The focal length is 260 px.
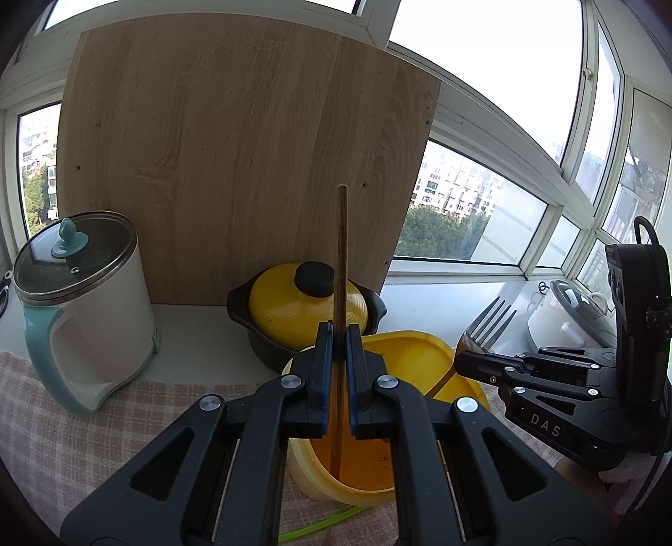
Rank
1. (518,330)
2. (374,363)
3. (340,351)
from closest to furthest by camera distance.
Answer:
1. (374,363)
2. (340,351)
3. (518,330)

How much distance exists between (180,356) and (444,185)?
60.7cm

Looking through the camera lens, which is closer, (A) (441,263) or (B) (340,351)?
(B) (340,351)

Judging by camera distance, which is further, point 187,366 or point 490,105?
point 490,105

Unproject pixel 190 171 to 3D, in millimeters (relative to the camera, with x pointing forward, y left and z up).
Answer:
(265, 179, 115)

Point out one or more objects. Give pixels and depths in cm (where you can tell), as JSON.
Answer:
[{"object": "glass lid", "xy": [81, 262]}, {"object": "brown wooden chopstick", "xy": [341, 261]}, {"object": "fork", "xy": [487, 326], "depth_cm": 16.7}, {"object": "yellow utensil holder", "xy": [403, 361], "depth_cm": 22.2}]

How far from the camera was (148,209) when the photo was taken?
264 mm

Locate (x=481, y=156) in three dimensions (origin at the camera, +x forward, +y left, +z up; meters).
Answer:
(0.472, -0.318, 0.242)

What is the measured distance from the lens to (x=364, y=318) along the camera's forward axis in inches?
12.14

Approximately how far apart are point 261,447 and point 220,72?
0.34m

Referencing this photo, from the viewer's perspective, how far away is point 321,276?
289 millimetres

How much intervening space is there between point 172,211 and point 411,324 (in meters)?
0.43

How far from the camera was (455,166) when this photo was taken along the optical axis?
524 millimetres

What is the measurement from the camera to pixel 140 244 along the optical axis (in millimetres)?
278

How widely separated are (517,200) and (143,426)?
1.00 meters

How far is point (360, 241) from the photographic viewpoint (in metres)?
0.41

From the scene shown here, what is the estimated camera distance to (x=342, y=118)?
0.982 feet

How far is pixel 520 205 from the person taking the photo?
2.252 ft
